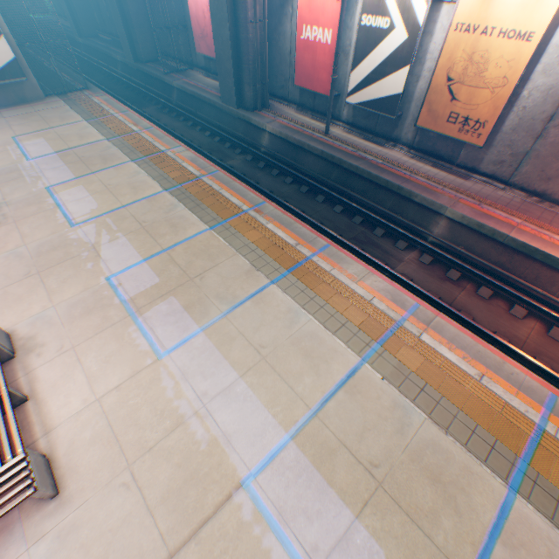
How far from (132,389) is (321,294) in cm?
475

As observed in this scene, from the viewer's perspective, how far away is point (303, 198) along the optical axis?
1240 cm

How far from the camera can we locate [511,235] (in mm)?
8969

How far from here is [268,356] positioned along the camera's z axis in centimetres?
612

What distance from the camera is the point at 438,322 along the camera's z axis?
678cm

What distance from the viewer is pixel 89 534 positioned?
13.8 ft

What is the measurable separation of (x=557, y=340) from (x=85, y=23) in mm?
44283

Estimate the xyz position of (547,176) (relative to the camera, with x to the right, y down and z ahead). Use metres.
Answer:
(9.24, -3.54, 9.65)

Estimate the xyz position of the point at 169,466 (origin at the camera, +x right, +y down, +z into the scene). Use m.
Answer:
(-1.88, 3.20, 4.78)

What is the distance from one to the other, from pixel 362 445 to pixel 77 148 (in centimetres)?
1585

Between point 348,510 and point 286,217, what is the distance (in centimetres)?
769

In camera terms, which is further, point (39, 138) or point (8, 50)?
point (8, 50)

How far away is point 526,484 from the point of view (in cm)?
469

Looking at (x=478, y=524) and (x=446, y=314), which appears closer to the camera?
(x=478, y=524)

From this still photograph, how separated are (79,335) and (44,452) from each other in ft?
7.73

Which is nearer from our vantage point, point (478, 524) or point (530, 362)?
point (478, 524)

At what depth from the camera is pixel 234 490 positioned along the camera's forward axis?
4.58 m

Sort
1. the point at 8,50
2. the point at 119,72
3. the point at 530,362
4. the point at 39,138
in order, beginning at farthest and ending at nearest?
the point at 119,72, the point at 8,50, the point at 39,138, the point at 530,362

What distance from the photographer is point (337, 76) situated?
13.4 m

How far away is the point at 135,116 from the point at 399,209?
14.7 m

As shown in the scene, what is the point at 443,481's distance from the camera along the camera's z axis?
4.68 meters

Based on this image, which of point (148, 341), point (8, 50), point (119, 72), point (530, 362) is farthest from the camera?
point (119, 72)

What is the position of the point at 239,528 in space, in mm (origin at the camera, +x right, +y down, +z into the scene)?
(-607, 3809, 4270)
